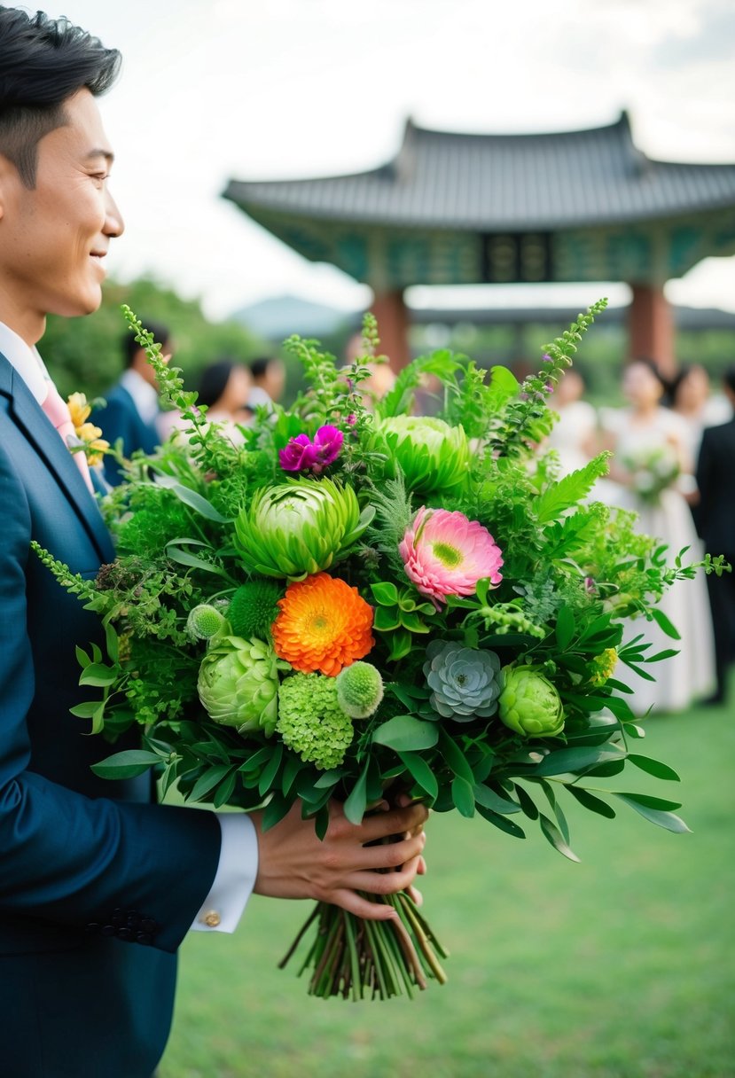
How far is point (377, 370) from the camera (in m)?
2.869
